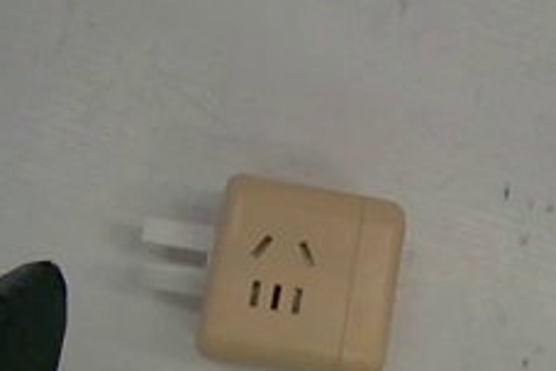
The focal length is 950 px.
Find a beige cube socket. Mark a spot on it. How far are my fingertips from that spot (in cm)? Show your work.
Where the fingertips would meet: at (345, 272), depth ≈ 14.8 cm
Beige cube socket: at (303, 264), depth ≈ 28.7 cm
Ahead = object depth - fingertip depth = 28.7 - 14.8 = 13.9 cm
Right of the fingertips ≈ -2.0 cm
Down from the fingertips ≈ 2.1 cm
Total distance = √(ahead² + right² + down²) = √(13.9² + (-2.0)² + 2.1²) = 14.2 cm
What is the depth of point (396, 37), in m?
0.365
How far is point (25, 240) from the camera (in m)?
0.326
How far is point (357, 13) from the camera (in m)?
0.364
